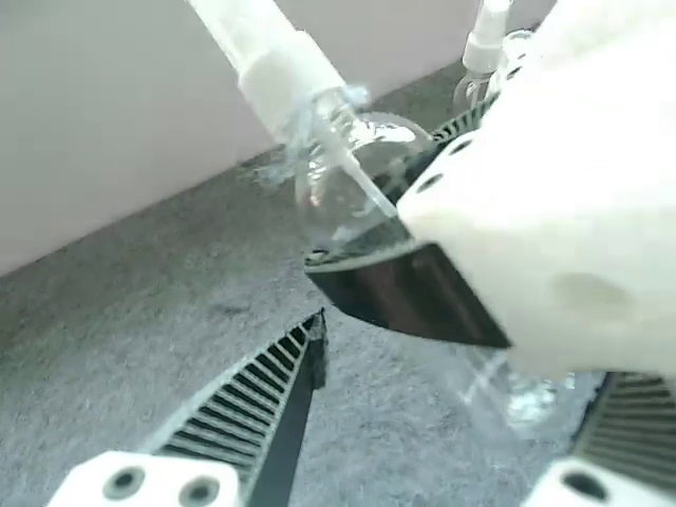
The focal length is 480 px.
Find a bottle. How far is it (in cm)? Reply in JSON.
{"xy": [482, 53], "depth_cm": 27.6}
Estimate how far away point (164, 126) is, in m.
0.456
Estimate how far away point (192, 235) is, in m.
0.436
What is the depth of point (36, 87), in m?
0.402
